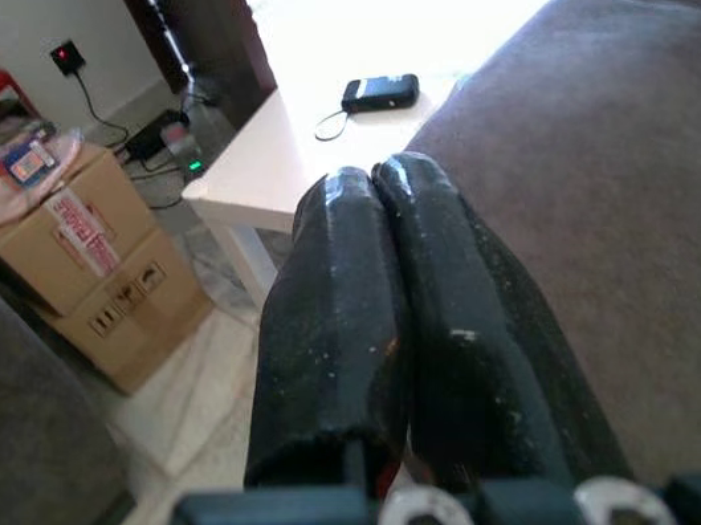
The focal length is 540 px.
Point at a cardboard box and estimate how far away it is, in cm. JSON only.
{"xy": [139, 313], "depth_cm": 95.7}
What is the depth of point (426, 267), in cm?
6.5
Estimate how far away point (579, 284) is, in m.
0.290
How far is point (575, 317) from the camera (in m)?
0.281
